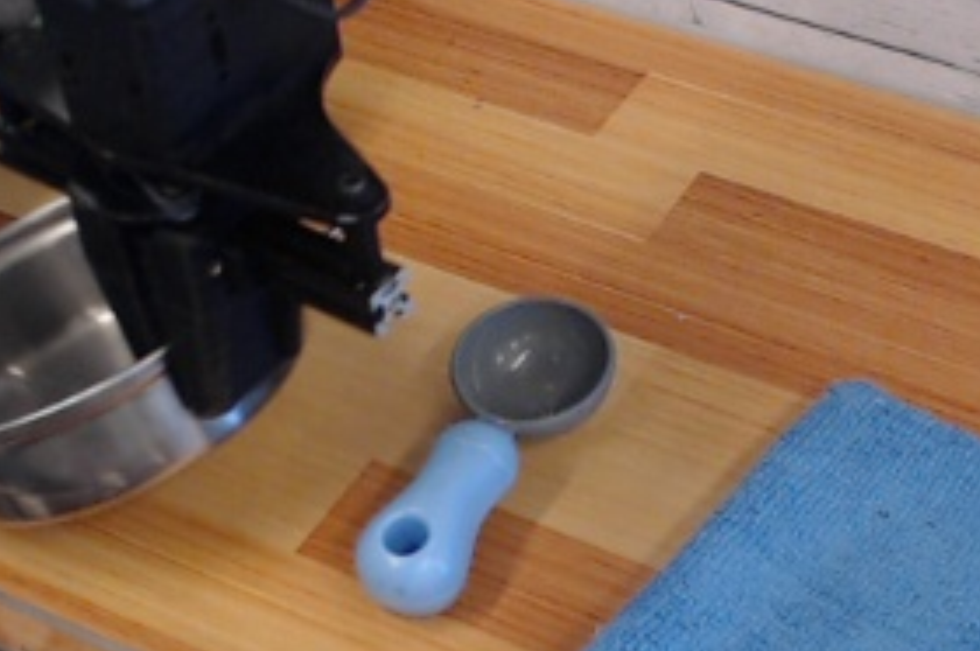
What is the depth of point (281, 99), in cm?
39.6
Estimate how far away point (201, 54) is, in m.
0.375
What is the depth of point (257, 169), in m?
0.381
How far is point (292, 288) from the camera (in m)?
0.396
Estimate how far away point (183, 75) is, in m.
0.374
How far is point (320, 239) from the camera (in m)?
0.394
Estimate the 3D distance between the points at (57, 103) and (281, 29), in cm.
4.6
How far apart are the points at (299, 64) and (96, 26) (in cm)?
4.3
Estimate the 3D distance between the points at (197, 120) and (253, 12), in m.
0.022
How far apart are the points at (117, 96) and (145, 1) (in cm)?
2.5
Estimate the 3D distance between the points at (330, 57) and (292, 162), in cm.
3.2
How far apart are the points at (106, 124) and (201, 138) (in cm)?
1.8
